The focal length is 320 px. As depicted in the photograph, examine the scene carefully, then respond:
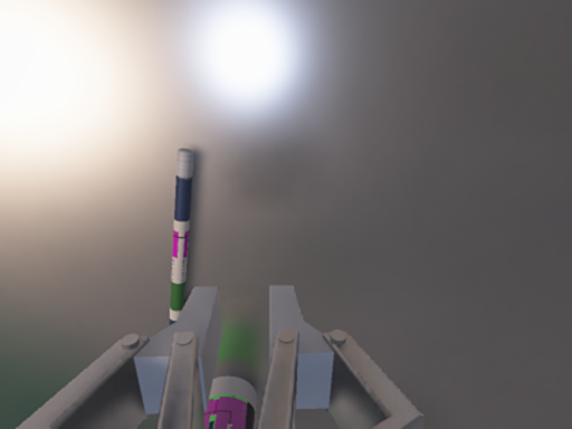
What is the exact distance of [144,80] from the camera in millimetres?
160

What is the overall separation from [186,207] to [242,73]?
7.7cm

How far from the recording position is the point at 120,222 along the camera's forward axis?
0.189 meters

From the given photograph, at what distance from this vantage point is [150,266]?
200 mm

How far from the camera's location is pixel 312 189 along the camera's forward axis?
7.26 inches

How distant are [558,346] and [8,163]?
379 mm

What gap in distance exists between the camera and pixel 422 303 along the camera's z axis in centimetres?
21.7

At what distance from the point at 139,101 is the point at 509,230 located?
0.228 meters

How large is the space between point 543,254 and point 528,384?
119 millimetres

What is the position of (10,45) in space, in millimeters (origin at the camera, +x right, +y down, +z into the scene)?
(-132, -81, 153)

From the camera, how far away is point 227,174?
0.590 feet

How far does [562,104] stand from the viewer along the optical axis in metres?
0.171

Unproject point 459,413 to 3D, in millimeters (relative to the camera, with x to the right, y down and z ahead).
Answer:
(142, 163, 260)

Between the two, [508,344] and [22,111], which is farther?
[508,344]

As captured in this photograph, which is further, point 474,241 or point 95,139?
point 474,241

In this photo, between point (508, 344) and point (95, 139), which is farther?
point (508, 344)

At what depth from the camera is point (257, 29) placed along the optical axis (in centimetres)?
15.3
